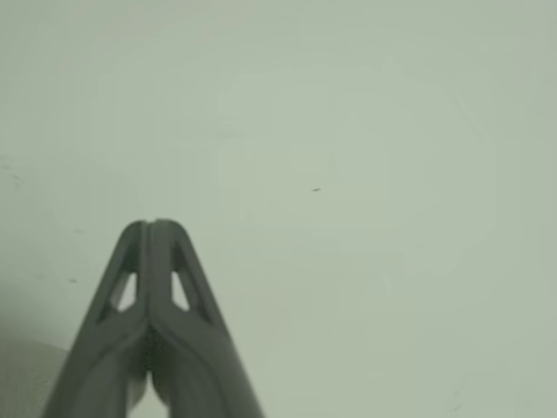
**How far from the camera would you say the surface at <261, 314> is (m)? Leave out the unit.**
0.751

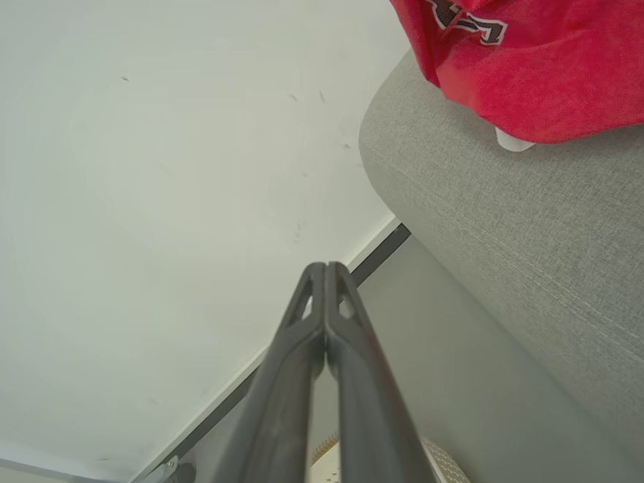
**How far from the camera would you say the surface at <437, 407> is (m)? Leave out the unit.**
0.540

